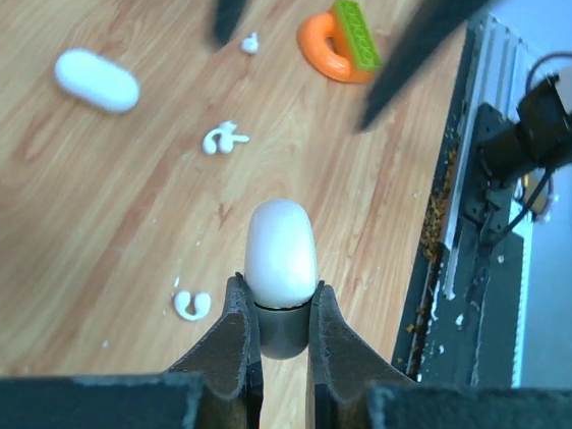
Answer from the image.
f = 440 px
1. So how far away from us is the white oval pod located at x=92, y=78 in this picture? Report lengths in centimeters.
~35.8 cm.
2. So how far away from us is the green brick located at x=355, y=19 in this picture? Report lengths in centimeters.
~51.3 cm.
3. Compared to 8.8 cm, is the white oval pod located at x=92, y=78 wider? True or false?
False.
